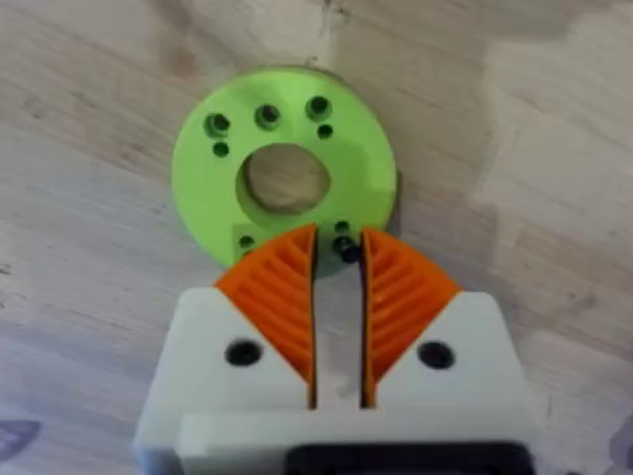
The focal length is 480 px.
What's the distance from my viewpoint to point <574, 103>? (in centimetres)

19.4 centimetres

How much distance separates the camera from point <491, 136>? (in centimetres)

20.1 centimetres

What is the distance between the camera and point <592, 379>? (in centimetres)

25.4 centimetres

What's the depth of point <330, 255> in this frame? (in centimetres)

21.2 centimetres

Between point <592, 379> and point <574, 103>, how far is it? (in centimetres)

15.0 centimetres

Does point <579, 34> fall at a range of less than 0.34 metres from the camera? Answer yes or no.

yes

